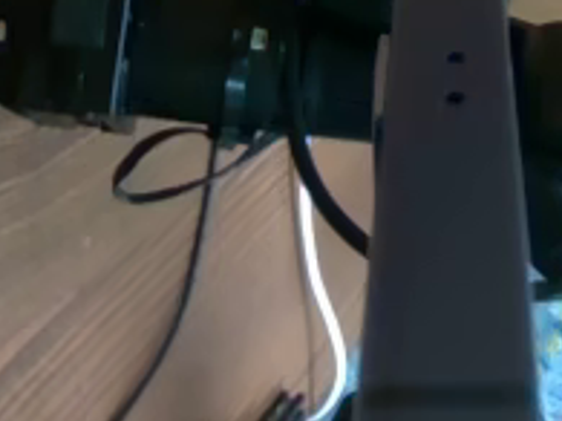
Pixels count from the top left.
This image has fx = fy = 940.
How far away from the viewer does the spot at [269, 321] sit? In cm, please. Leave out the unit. 72.4
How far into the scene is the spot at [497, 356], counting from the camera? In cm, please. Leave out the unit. 7.6
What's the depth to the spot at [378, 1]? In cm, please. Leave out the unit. 30.4
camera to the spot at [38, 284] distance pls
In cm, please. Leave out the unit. 47.1
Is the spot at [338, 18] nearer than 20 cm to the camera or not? no
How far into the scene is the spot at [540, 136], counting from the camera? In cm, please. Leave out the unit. 29.8
